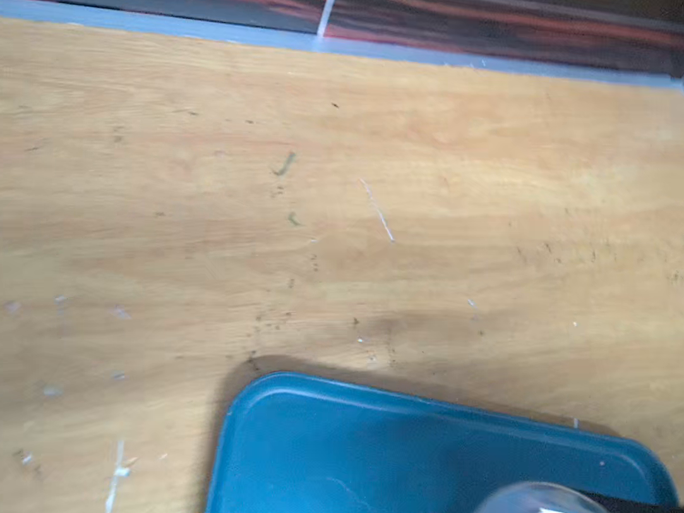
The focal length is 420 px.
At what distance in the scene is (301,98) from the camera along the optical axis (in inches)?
13.69

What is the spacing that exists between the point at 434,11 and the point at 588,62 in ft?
0.72

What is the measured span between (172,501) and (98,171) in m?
0.19

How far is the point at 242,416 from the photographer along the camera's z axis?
0.742 feet

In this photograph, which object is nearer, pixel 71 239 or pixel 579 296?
pixel 71 239

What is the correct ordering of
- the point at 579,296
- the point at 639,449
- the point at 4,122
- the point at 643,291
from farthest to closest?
1. the point at 643,291
2. the point at 579,296
3. the point at 639,449
4. the point at 4,122

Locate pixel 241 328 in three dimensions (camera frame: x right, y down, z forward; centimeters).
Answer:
(-6.1, 4.2, 25.1)

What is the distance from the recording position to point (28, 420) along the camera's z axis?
197 mm

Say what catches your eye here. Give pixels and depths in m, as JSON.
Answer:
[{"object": "tray", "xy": [322, 440], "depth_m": 0.235}]

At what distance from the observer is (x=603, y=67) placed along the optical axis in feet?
1.69

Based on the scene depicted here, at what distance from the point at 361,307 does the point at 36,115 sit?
23.8 cm

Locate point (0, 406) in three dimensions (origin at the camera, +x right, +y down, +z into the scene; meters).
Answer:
(-0.169, 0.070, 0.195)

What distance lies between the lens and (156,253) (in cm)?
25.4

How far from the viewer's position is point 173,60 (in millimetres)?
324

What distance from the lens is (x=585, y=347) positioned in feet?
1.08

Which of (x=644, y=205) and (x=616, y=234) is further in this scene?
(x=644, y=205)

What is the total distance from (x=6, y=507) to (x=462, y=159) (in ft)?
1.22

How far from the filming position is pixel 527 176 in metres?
0.39
